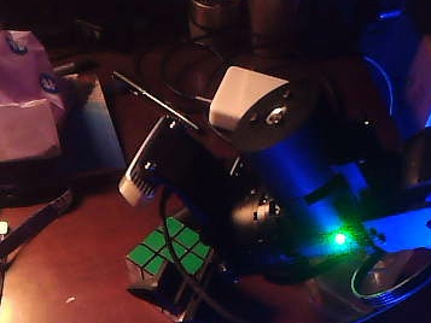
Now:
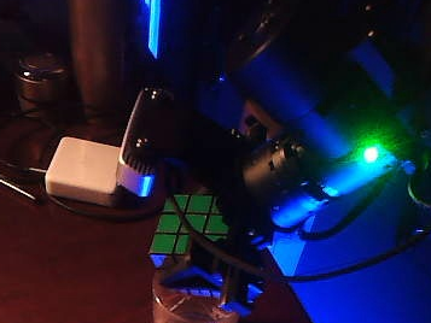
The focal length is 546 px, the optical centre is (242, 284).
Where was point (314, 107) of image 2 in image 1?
moved
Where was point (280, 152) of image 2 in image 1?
moved
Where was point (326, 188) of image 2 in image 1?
moved
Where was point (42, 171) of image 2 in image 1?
[208, 101]
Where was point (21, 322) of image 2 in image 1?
hidden
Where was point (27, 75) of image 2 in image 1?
out of view
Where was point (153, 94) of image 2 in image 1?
moved
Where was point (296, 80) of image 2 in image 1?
moved
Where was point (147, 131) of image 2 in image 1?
moved
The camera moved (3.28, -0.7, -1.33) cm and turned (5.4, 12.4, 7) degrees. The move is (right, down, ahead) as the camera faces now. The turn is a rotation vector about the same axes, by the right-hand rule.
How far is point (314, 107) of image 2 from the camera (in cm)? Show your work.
Match in image 1: it moved, so can't triangulate
Estimated depth ~ 28.0 cm
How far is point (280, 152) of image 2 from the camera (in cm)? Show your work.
Match in image 1: it moved, so can't triangulate
Estimated depth ~ 33.2 cm
